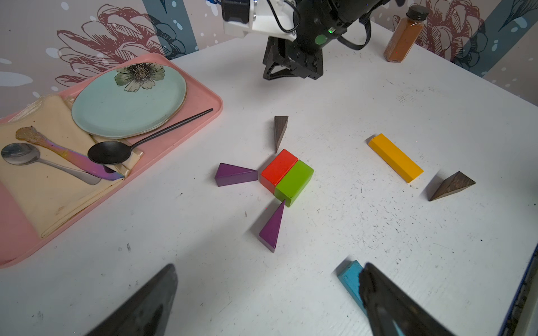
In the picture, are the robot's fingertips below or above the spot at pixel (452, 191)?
below
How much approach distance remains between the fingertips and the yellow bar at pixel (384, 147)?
about 25.0 cm
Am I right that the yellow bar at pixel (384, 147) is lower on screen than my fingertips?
no
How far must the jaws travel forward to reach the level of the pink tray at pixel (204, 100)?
about 34.4 cm
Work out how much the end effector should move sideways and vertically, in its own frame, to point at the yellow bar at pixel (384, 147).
right: 20.7 cm, down: 3.9 cm
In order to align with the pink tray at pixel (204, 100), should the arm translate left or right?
left
